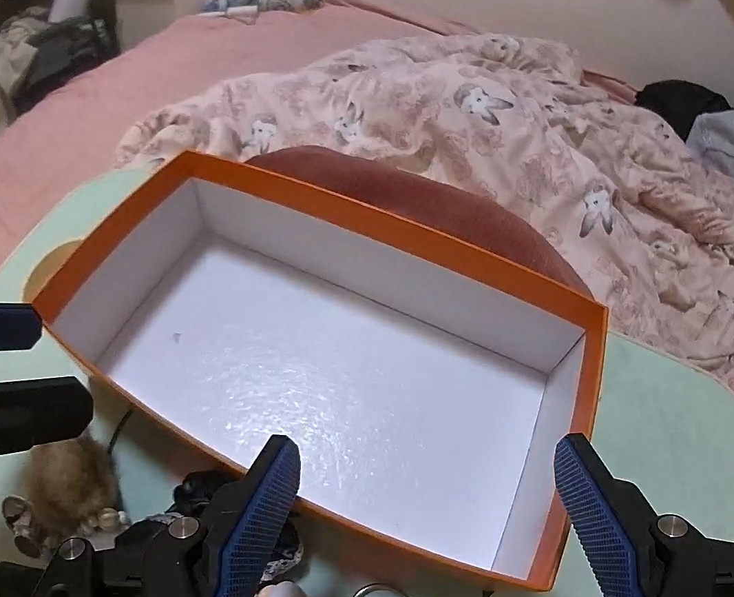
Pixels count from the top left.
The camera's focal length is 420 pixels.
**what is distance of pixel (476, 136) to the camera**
0.497 m or so.

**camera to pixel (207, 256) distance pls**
It's 0.261 m away.

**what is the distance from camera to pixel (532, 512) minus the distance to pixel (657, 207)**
-0.491 m.

